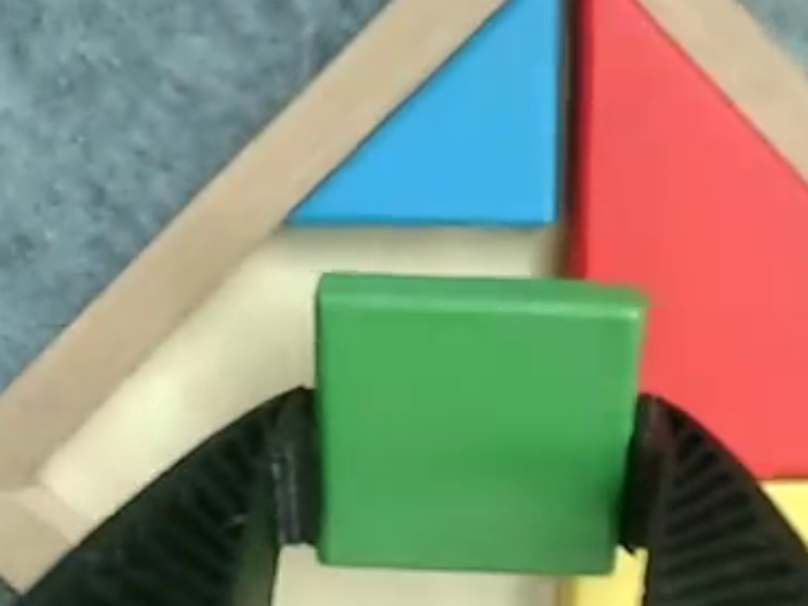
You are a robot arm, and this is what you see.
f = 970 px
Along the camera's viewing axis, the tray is 12.4 centimetres out.
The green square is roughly 3.5 centimetres across.
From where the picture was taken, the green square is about 10.8 centimetres away.
